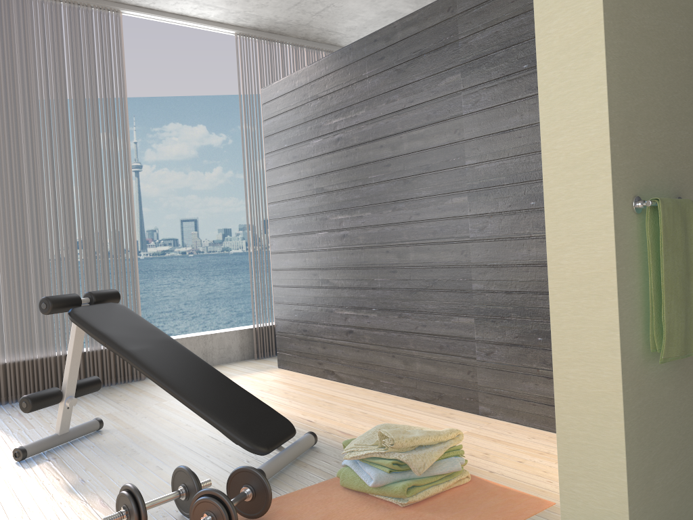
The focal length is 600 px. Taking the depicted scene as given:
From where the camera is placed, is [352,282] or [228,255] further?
[228,255]

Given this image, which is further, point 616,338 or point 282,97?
point 282,97

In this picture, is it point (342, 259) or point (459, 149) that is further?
point (342, 259)

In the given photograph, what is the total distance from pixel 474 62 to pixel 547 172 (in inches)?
58.2

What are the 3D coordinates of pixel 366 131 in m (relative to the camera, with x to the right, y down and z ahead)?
(0.12, -0.77, 3.62)

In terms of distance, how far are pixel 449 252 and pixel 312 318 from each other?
1.39m

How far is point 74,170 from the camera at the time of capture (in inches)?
165

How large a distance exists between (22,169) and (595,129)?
374cm

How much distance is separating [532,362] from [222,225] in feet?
103

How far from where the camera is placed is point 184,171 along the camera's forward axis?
32.9m

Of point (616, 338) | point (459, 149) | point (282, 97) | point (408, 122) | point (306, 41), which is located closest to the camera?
point (616, 338)

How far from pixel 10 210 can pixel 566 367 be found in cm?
369

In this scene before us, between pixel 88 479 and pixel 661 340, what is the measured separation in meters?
2.19

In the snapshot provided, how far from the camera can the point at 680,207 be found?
5.25 ft

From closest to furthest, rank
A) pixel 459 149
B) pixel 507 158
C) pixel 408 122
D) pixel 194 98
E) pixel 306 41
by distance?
1. pixel 507 158
2. pixel 459 149
3. pixel 408 122
4. pixel 306 41
5. pixel 194 98

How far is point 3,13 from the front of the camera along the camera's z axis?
395 centimetres

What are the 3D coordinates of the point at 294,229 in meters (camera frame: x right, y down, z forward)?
(-0.37, -0.22, 4.32)

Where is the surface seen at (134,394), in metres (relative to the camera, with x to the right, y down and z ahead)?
(-1.41, 0.89, 4.00)

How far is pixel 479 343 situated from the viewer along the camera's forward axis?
302cm

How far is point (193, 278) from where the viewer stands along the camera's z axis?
3306cm

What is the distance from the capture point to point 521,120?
2.75 meters

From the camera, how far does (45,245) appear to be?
407 cm

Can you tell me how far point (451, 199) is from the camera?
3114 millimetres
